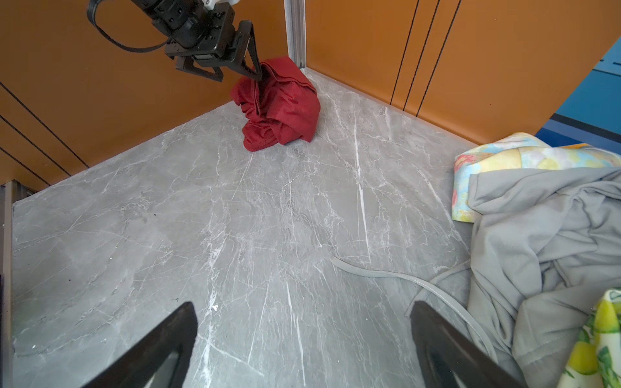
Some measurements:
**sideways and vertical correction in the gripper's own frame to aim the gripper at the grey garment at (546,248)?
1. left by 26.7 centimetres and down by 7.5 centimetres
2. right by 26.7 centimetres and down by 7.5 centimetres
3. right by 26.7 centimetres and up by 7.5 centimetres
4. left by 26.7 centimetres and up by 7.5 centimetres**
2.

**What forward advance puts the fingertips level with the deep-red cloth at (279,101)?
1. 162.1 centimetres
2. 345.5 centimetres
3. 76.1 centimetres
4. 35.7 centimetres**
4.

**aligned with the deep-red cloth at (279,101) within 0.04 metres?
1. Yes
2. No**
2.

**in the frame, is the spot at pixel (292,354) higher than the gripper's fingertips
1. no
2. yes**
1.

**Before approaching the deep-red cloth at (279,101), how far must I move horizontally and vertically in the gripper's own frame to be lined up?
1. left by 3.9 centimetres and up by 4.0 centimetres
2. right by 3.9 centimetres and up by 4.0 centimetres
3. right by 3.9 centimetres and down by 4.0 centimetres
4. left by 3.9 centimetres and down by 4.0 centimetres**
1.

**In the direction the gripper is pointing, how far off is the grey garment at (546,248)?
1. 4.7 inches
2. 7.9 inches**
1.

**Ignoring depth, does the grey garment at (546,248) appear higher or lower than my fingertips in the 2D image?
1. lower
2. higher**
2.

